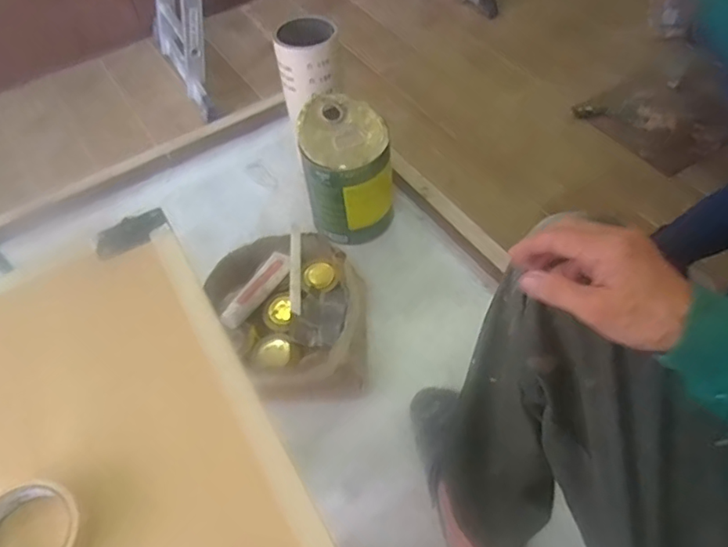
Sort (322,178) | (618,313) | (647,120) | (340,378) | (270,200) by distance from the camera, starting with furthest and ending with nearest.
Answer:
(647,120) → (270,200) → (322,178) → (340,378) → (618,313)

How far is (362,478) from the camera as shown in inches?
33.72

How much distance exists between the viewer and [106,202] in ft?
4.097

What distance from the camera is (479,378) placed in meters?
0.626

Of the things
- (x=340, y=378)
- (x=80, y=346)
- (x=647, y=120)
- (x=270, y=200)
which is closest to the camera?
(x=80, y=346)

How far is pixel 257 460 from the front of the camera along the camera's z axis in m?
0.497

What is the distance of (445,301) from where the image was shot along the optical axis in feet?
3.298

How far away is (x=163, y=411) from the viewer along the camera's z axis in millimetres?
516

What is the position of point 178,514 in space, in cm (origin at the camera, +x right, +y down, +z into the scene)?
(-15.4, 20.0, 47.1)

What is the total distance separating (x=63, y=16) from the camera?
2.068 meters

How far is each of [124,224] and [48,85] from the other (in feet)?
6.022

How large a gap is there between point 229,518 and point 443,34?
7.245 feet

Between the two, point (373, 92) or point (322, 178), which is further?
point (373, 92)

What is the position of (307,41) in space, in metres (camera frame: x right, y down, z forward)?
(-0.102, -0.417, 1.021)

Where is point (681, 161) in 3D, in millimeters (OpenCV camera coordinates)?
(976, -345, 1744)

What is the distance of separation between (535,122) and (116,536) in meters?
1.712

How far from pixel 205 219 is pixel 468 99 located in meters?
1.114

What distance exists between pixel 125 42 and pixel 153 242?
1.912 metres

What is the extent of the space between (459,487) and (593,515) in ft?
0.596

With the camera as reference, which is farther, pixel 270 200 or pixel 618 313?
pixel 270 200

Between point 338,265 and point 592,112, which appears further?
point 592,112

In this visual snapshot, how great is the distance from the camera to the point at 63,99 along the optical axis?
2.095m

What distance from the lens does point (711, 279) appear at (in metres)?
1.364
